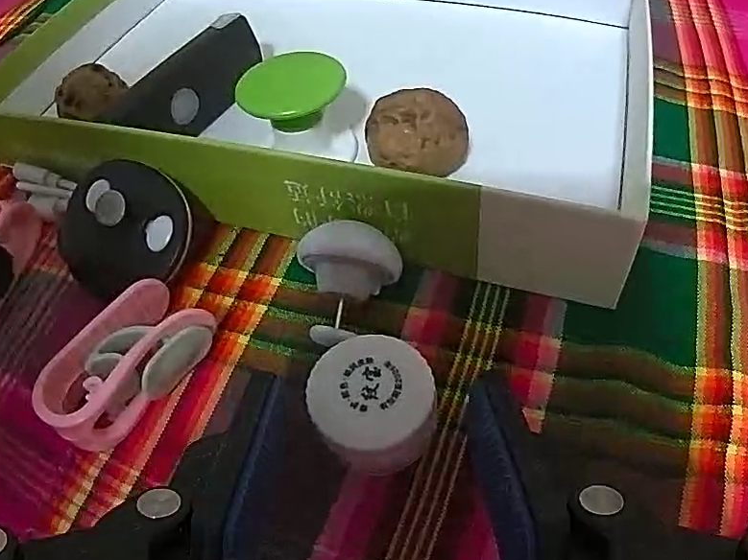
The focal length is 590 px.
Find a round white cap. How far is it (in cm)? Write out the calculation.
Location: (370, 394)
Endpoints: (371, 335), (371, 470)
Span in the image = 470 - 335 = 135 px
True span ≈ 2.9 cm
Distance from the camera = focal length × true span / span in the image = 590 × 2.9 / 135 = 12.7 cm
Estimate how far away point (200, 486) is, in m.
0.082
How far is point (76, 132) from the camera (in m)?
0.168
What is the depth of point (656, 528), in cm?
6.8
